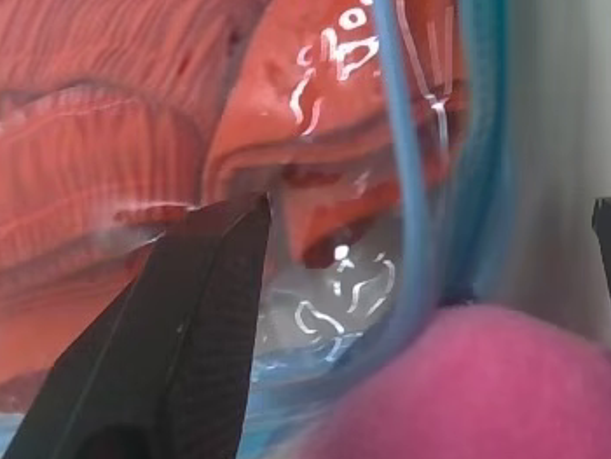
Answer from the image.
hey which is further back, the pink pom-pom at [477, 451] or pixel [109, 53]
Pixel [109, 53] is the more distant one.
